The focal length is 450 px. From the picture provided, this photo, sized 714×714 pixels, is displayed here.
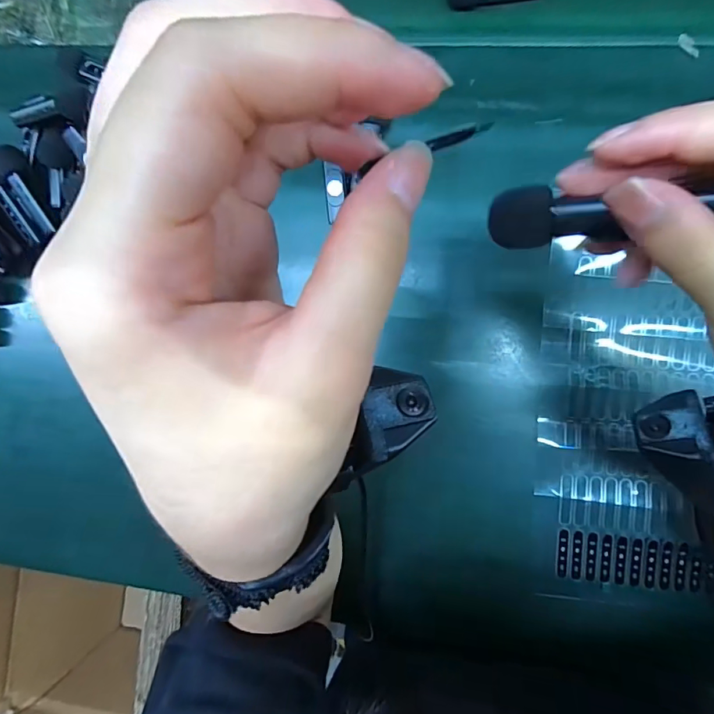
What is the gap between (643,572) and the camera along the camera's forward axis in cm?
28.9

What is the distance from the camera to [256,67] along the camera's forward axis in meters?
0.061

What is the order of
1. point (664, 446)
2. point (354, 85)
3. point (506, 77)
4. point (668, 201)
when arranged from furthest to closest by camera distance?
point (506, 77) > point (664, 446) > point (668, 201) > point (354, 85)

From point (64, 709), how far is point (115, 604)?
0.177 m

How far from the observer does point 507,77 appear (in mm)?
289

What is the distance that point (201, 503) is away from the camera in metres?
0.085

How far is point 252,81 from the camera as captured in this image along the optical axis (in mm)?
62

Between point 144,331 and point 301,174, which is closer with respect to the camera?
point 144,331

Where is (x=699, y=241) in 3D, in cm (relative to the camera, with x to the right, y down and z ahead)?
(8.7, -2.9, 11.2)

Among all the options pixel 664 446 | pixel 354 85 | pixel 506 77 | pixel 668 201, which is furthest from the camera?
pixel 506 77

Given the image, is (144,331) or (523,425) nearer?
(144,331)

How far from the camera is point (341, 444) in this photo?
89 mm

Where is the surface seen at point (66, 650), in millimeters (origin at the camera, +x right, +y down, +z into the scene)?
(-505, 509, 799)

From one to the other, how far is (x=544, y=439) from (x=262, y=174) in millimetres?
259

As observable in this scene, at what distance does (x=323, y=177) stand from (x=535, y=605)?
315 mm

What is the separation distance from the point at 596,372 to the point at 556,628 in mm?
168

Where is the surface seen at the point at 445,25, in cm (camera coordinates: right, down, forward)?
(6.3, -23.5, 31.4)

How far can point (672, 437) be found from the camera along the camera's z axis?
0.189 m

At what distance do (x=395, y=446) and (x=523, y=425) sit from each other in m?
0.183

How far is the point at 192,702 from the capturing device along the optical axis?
8.78 inches

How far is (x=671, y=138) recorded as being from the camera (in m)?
0.109

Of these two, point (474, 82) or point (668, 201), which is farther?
point (474, 82)

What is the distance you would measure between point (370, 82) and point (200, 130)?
0.087 feet
